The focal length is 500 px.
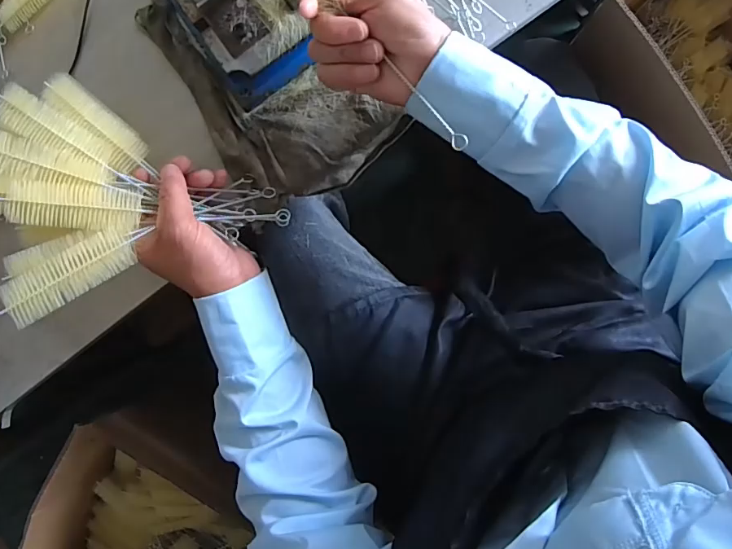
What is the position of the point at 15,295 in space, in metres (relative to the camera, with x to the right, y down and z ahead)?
(-0.250, 0.027, 0.298)

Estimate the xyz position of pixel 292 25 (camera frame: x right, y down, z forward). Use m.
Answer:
(-0.062, -0.209, 0.383)

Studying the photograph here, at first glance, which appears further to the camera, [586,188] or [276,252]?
[276,252]

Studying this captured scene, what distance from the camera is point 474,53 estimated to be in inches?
12.43

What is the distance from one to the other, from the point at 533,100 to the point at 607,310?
0.260 meters

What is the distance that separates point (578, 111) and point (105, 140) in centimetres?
38.0

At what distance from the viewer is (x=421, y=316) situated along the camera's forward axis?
533 mm

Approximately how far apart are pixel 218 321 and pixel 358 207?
0.747m

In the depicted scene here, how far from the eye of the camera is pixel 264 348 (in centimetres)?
39.2

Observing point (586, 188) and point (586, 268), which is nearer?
point (586, 188)

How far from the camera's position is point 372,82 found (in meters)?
0.339

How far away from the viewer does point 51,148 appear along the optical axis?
13.40 inches

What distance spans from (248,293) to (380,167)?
80.1cm

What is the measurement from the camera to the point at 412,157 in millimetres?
1089

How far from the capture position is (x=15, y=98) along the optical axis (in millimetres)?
322

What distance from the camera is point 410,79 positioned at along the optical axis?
0.326m

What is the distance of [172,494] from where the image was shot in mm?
650

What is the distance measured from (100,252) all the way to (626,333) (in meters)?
0.476

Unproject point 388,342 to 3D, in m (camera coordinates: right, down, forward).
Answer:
(0.023, 0.070, 0.510)

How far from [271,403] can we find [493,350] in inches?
8.41
